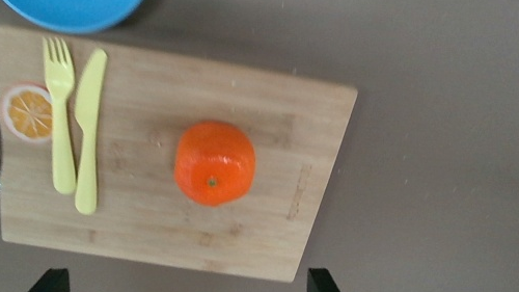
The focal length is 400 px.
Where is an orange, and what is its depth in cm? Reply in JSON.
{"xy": [215, 161], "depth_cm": 33.5}
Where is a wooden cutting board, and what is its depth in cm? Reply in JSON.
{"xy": [293, 117], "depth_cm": 38.0}
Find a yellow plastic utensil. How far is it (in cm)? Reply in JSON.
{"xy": [88, 99], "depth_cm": 36.8}
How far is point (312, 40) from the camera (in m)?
0.364
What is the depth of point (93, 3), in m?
0.325
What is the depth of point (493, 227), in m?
0.449
